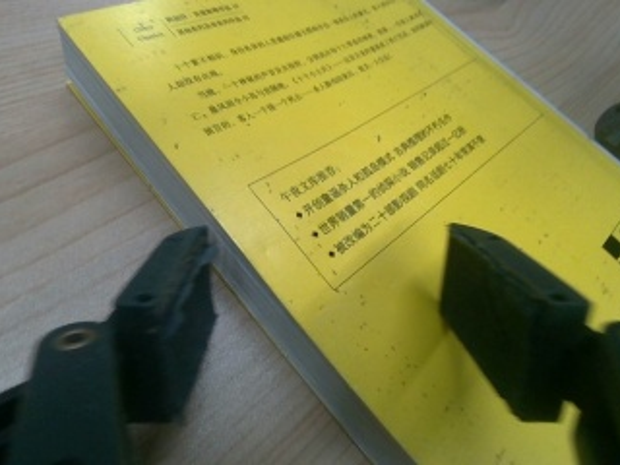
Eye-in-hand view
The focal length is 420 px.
Depth reading at the yellow book at (415, 194)? Answer: 109 millimeters.
Depth reading at the spot at (533, 384)? Answer: 69 millimeters.
Depth reading at the spot at (221, 237)? Answer: 88 millimeters.
Depth reading at the spot at (314, 144)? Answer: 105 millimeters.
Depth reading at the spot at (43, 314)? Answer: 95 millimeters.
Depth reading at the spot at (394, 245)? Answer: 98 millimeters.
Give me the depth of the spot at (47, 22). Answer: 139 millimeters.
How far away from the viewer does the spot at (61, 233) sit? Answer: 106 millimeters.
